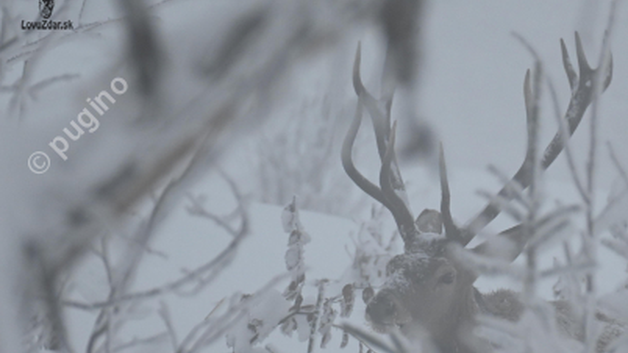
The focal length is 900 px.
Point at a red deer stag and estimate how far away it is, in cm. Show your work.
Pixel: (438, 239)
Edges: (435, 349), (563, 42)
Span in the image = √((563 − 435)² + (349 − 42)²) = 333 px
Real span ≈ 100.0 cm
Depth = focal length × real span / span in the image = 900 × 100.0 / 333 = 270.3 cm
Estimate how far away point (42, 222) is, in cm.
103.9
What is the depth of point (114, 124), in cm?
103.7
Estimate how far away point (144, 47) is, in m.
1.031
